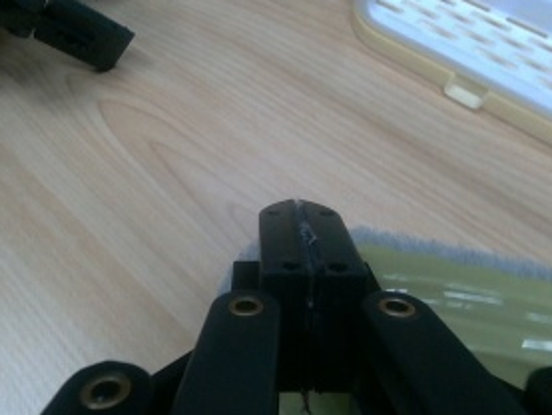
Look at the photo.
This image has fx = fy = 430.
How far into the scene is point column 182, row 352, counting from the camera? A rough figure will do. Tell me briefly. I'd estimate 14 centimetres.
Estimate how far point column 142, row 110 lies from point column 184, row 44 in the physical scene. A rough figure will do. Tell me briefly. It's about 5 centimetres.
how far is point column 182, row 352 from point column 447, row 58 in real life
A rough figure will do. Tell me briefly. Somewhere around 18 centimetres.
